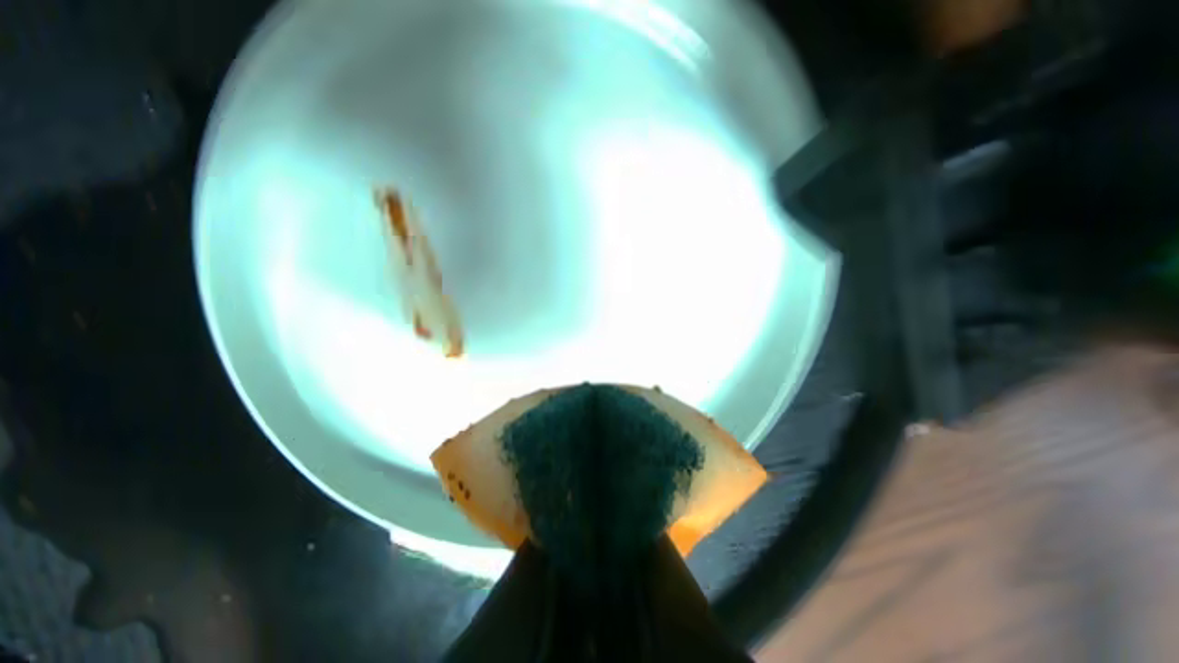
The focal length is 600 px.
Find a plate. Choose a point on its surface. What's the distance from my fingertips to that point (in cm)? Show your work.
Where the fingertips would meet: at (587, 544), depth ~ 9.5 cm
Plate: at (536, 205), depth ~ 19.0 cm
Ahead = object depth - fingertip depth = 19.0 - 9.5 = 9.5 cm
Right of the fingertips ~ -1.7 cm
Down from the fingertips ~ -7.4 cm
Distance = sqrt(ahead**2 + right**2 + down**2) = sqrt(9.5**2 + (-1.7)**2 + (-7.4)**2) = 12.2 cm
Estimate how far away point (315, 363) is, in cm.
18.2
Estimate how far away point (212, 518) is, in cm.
18.3
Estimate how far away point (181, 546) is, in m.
0.182
